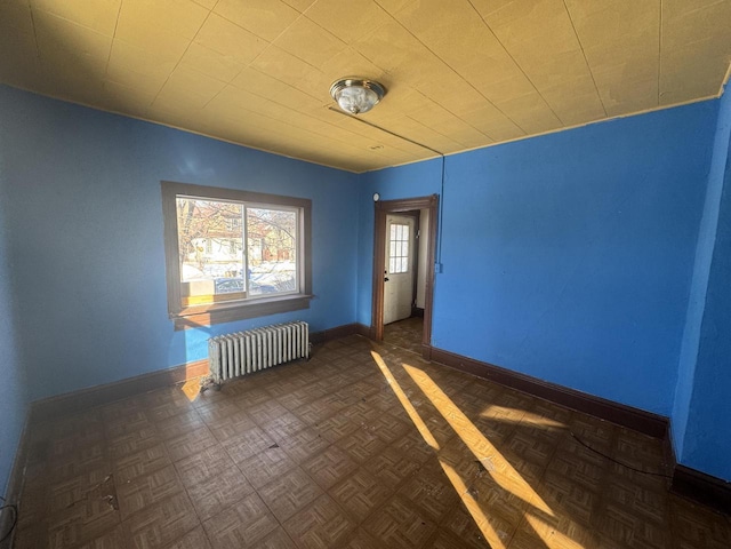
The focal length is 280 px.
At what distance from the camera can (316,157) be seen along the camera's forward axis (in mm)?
3617

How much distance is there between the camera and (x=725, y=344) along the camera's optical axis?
1.61 metres

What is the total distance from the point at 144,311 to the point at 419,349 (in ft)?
10.7

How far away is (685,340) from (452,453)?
1.88m

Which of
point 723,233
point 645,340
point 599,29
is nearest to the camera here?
point 599,29

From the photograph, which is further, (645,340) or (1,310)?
(645,340)

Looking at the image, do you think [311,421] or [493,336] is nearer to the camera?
[311,421]

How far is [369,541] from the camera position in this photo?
1.43 meters

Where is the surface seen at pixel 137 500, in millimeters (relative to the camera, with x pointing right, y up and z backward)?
(-1327, -1313, -1630)

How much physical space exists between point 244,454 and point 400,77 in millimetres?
2764

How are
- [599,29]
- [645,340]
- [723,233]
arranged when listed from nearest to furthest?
[599,29] → [723,233] → [645,340]

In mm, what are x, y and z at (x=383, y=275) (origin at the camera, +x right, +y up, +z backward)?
(273, -9, -4316)

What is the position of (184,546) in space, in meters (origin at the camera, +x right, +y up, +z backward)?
(-0.90, -1.34, -1.39)

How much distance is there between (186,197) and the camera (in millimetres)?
2887

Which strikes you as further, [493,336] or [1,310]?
[493,336]

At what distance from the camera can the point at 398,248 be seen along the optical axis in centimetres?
512

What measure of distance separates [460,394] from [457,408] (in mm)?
294

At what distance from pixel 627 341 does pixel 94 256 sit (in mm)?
4564

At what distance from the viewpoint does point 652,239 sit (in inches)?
86.4

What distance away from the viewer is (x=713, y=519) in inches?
62.9

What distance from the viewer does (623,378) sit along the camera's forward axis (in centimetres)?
237

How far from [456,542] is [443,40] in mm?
2566

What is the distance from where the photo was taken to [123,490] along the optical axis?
5.55 feet
